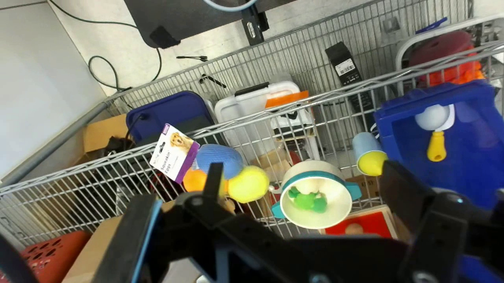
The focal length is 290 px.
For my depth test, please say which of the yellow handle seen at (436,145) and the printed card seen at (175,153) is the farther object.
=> the printed card
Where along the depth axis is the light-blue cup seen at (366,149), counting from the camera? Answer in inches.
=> 17.4 in
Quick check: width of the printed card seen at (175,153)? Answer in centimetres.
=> 7.8 cm
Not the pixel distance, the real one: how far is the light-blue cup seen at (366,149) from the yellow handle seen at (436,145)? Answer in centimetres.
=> 11.8 cm
